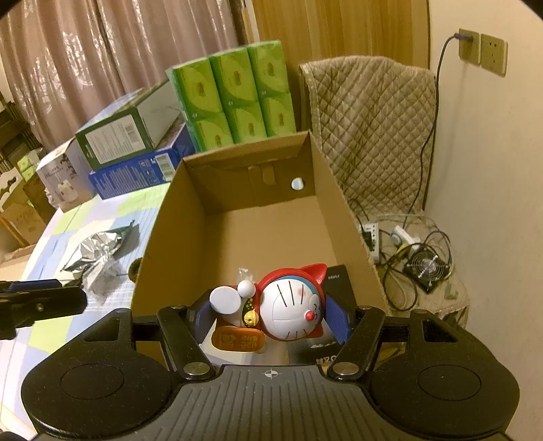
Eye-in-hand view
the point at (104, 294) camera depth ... 383 mm
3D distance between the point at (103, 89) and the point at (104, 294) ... 1514 mm
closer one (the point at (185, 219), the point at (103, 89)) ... the point at (185, 219)
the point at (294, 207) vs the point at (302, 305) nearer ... the point at (302, 305)
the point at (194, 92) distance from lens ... 450 mm
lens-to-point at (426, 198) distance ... 784 mm
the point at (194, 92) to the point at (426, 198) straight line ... 806 mm
